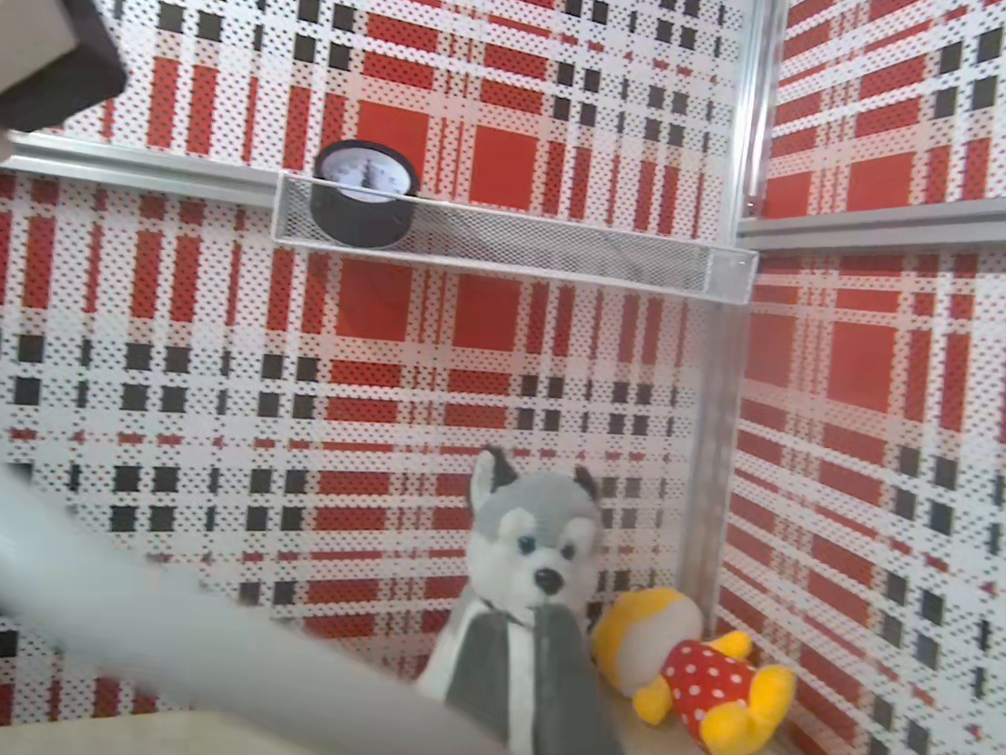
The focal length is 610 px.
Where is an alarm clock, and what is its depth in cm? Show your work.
Location: (367, 219)
Opposite edges: (311, 185), (410, 202)
Size in pixels = √((410 - 311)² + (202 - 185)²) = 100 px
True size ≈ 7.8 cm
Depth = focal length × true size / size in pixels = 610 × 7.8 / 100 = 47.6 cm
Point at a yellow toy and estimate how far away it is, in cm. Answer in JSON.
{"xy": [683, 675], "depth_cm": 56.6}
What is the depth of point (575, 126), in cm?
66.4
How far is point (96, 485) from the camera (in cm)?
54.4
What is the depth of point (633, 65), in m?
0.68
